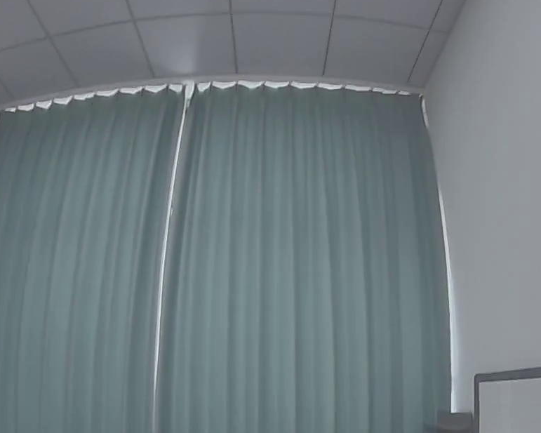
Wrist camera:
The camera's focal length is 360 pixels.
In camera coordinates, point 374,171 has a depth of 238.5 cm.
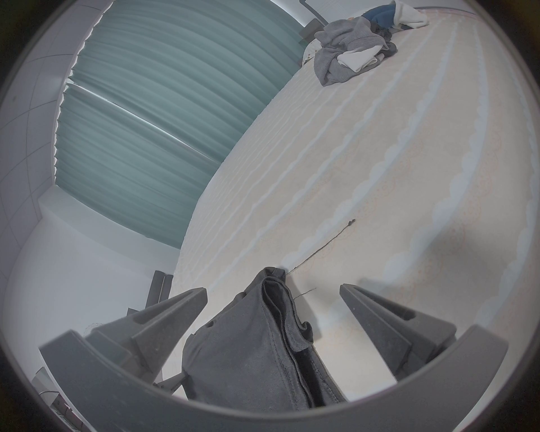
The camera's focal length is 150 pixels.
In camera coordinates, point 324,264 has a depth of 13.5 cm.
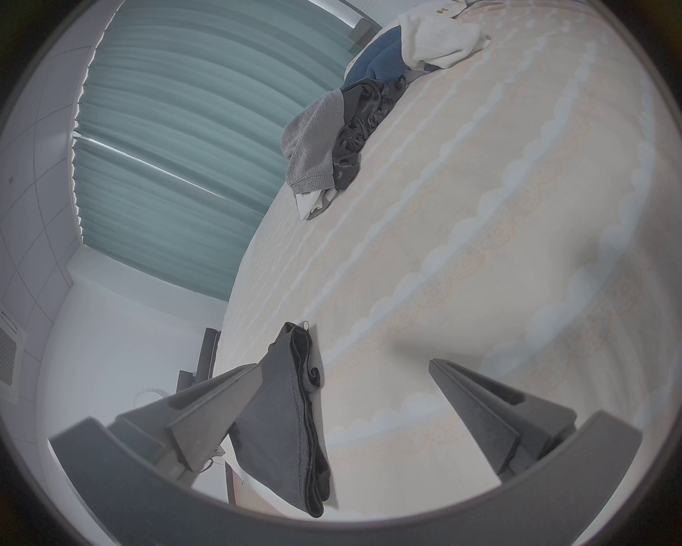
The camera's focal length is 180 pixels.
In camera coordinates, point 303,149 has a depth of 25.6 cm.
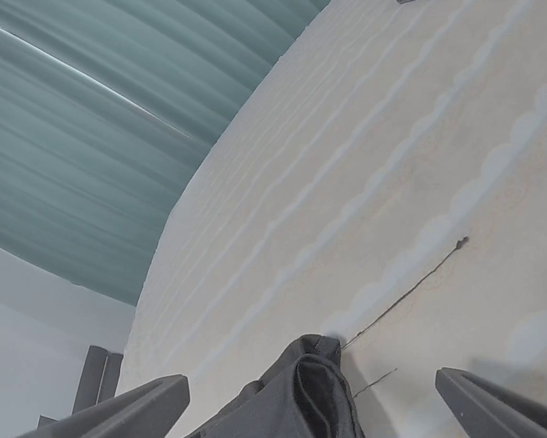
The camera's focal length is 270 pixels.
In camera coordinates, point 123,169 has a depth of 163.7 cm.
